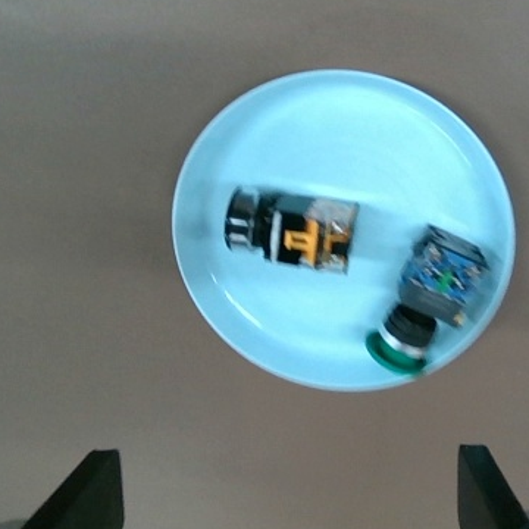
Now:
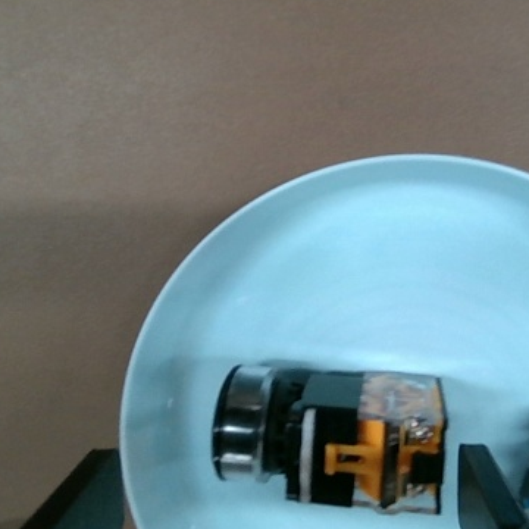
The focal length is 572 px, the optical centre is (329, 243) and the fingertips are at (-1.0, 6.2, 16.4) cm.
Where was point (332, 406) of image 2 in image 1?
[290, 211]
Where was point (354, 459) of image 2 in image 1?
[301, 241]
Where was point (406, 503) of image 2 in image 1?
[328, 266]
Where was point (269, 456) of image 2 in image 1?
[255, 237]
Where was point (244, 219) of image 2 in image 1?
[247, 102]
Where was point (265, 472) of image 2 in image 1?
[253, 246]
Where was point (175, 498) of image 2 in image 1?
[203, 260]
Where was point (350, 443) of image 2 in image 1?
[299, 232]
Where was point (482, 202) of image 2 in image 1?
[392, 101]
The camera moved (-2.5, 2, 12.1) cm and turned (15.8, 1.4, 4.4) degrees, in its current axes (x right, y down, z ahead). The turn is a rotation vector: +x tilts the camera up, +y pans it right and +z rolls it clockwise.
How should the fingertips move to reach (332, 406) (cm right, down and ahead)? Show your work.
Match in image 1: (290, 211)
Lens distortion: small
With the camera's turn undone = (290, 211) rotated by (-15.8, -1.4, -4.4) degrees = (279, 375)
Parallax in x = 279 - 332 = -53 px
Pixels from centre = 279 - 329 = -50 px
Depth = (focal length × move right - pixels from centre × move ahead) / parallax = (572 × (-2.5) - (-50) × 12.1) / (-53) = (-1430 - (-605)) / (-53) = -825 / (-53) = 15.6 cm
Right of the camera = (x - centre x) × depth / focal length = (332 - 329) × 15.6 / 572 = 0.1 cm
Down from the camera = (y - centre y) × depth / focal length = (406 - 243) × 15.6 / 572 = 4.4 cm
Offset = (right, down, depth) - fingertips = (0.1, 4.4, 15.6) - (-1.0, 6.2, 16.4) = (1.1, -1.8, -0.8) cm
Is that point where the fingertips would close? no
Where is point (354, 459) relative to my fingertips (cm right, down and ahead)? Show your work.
Match in image 1: (301, 241)
Lens distortion: small
With the camera's turn undone = (301, 241) rotated by (-15.8, -1.4, -4.4) degrees = (292, 406)
Parallax in x = 292 - 354 = -62 px
Pixels from centre = 292 - 329 = -37 px
Depth = (focal length × move right - pixels from centre × move ahead) / parallax = (572 × (-2.5) - (-37) × 12.1) / (-62) = (-1430 - (-447.7)) / (-62) = -982.3 / (-62) = 15.8 cm
Right of the camera = (x - centre x) × depth / focal length = (354 - 329) × 15.8 / 572 = 0.7 cm
Down from the camera = (y - centre y) × depth / focal length = (459 - 243) × 15.8 / 572 = 6.0 cm
Offset = (right, down, depth) - fingertips = (0.7, 6.0, 15.8) - (-1.0, 6.2, 16.4) = (1.7, -0.2, -0.6) cm
Is that point where the fingertips would close? yes
